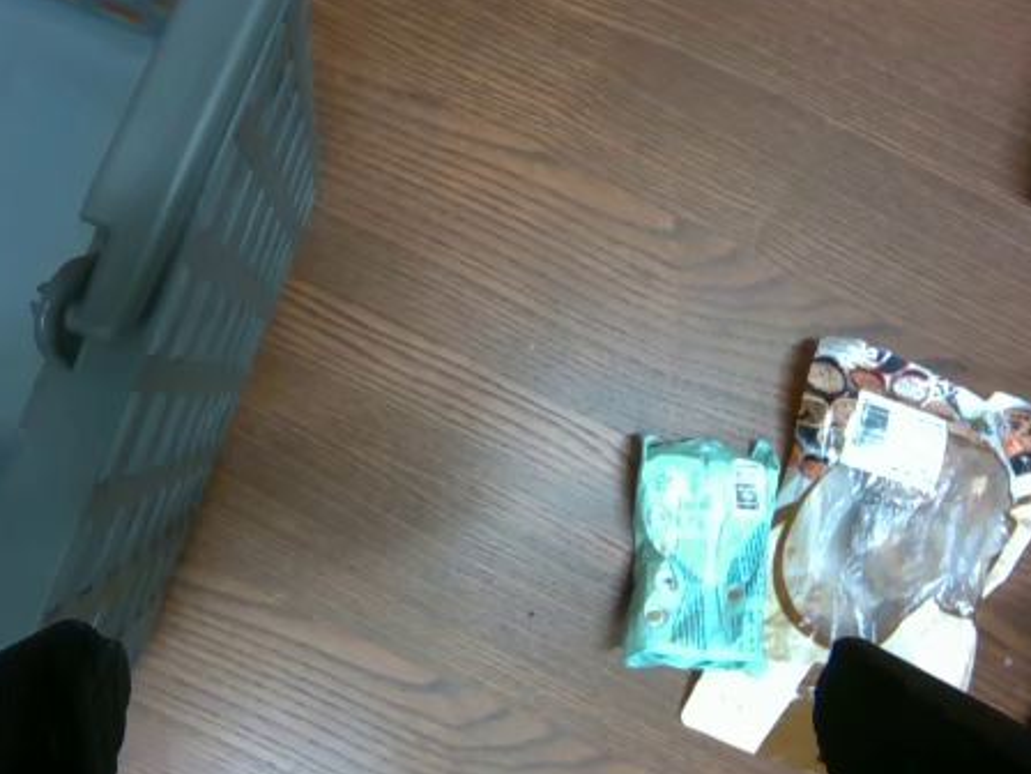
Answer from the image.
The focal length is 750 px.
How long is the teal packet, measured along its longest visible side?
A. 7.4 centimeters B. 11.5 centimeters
B
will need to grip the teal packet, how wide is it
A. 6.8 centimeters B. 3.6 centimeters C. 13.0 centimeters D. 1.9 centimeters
A
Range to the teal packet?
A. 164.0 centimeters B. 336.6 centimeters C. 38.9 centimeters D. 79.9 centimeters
C
